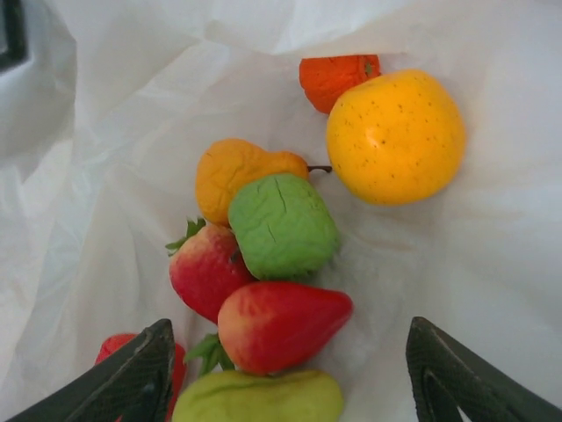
The distance between the lens and the surface at <177, 278> is 231 mm.
The distance between the lens and the surface at <500, 40> is 246 mm.
The distance between the lens and the crinkly plastic bag at <491, 265> is 185 mm.
The distance between the lens and the surface at <306, 243> is 192 mm.
